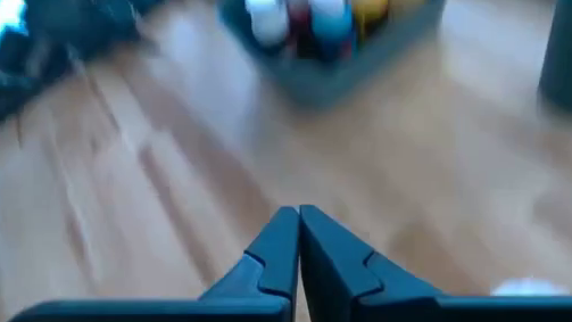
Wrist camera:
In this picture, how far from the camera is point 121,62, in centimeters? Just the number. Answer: 49.8
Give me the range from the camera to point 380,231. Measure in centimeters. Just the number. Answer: 28.9
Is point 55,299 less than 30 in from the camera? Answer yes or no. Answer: yes
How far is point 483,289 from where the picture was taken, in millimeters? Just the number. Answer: 252
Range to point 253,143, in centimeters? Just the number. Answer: 36.5
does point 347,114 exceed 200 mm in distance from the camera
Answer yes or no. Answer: yes
